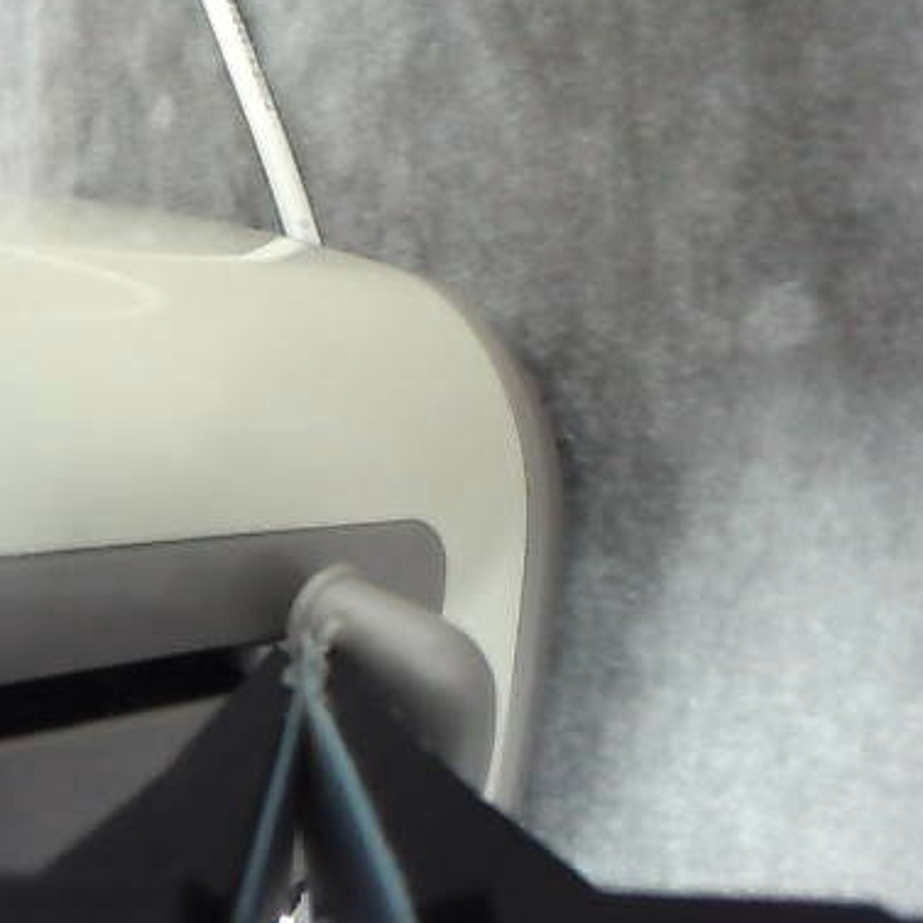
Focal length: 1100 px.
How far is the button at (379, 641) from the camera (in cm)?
14.0
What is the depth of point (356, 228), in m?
0.246
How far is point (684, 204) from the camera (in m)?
0.184
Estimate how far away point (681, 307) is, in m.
0.185
